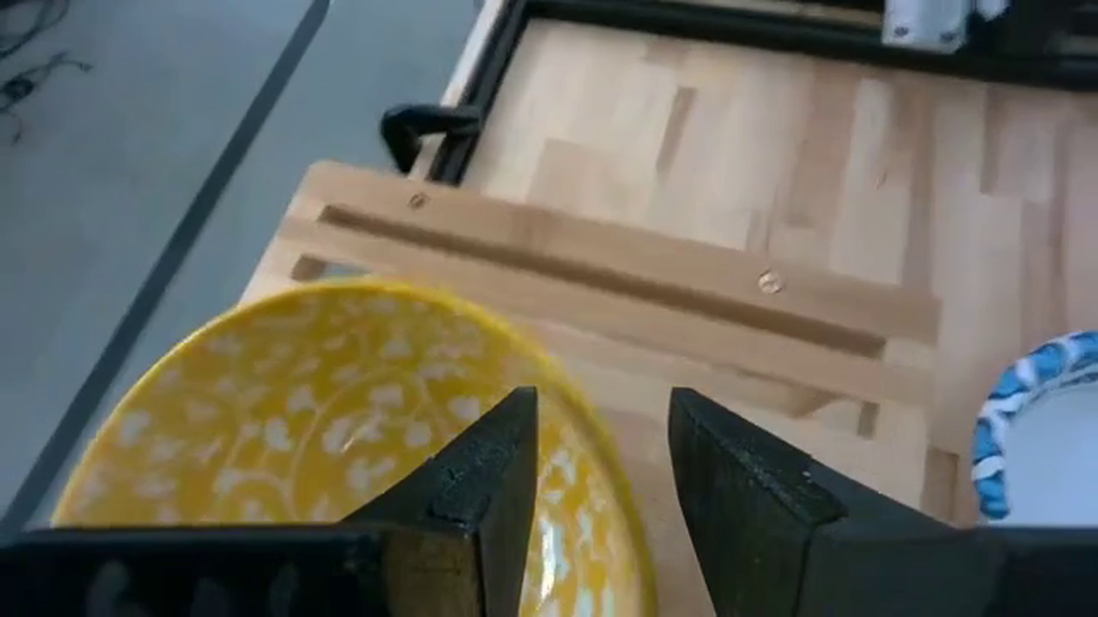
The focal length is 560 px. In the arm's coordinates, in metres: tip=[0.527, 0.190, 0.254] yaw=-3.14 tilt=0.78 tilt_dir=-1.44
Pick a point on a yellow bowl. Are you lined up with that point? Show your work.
Yellow bowl: at (309, 431)
Spot straight below the gripper: (609, 432)
Offset right in the image ≈ -0.074 m
Offset up in the image ≈ 0.002 m
Image right, in the arm's axes = (cos(yaw), sin(yaw)) = (cos(-3.14), sin(-3.14)) = (-1.000, -0.002)
Image up, in the arm's axes = (-sin(yaw), cos(yaw)) = (0.002, -1.000)
Move = offset right · image right + offset up · image up = -0.074 · (-1.000, -0.002) + 0.002 · (0.002, -1.000) = (0.074, -0.002) m
Target = tip + move = (0.527, 0.190) + (0.074, -0.002) = (0.601, 0.188) m
Length of the move = √(0.074² + (-0.002)²) = 0.074 m
Lined up (within 0.02 m)? 0.074 ≥ 0.02, so no
